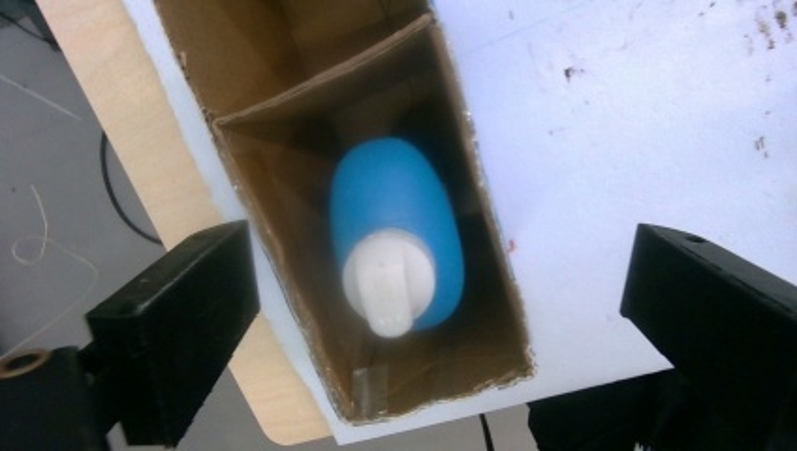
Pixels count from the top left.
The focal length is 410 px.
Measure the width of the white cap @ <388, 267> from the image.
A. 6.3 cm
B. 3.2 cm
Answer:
B
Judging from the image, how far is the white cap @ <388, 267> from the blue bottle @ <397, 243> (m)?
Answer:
0.010 m.
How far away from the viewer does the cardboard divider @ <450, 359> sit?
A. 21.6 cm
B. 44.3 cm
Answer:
A
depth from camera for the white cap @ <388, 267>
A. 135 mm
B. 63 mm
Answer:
A
